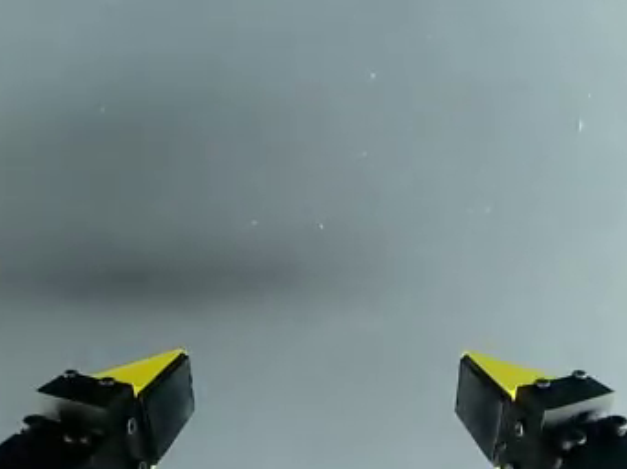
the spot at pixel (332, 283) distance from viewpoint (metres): 0.217
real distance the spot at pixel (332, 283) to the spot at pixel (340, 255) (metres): 0.016
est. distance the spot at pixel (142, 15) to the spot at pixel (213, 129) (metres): 0.091
